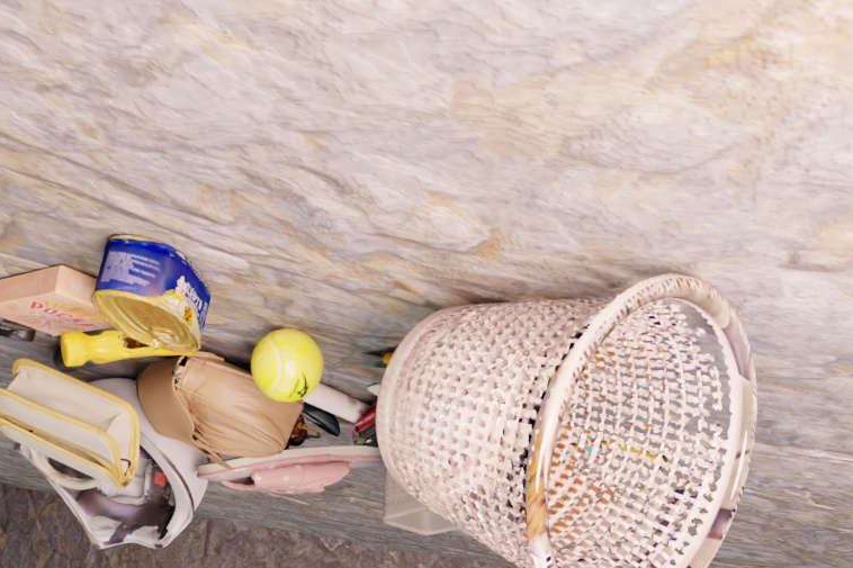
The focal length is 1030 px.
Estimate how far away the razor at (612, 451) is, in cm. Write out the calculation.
Opposite edges: (559, 445), (668, 459)
True size across the view ≈ 11.9 cm
Size in pixels = √((668 − 559)² + (459 − 445)²) = 110 px
Distance = focal length × true size / size in pixels = 1030 × 11.9 / 110 = 111.4 cm
